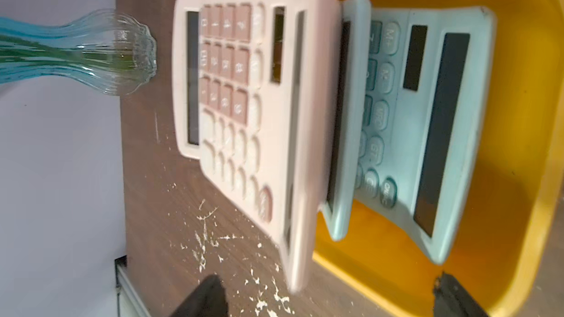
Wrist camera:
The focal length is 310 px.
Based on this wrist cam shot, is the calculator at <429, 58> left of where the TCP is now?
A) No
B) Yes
A) No
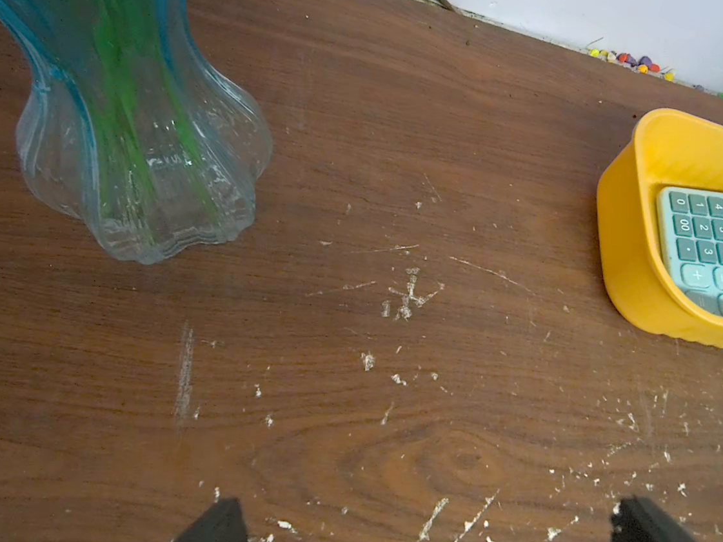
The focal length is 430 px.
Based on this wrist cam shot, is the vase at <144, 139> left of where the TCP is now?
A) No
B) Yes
B) Yes
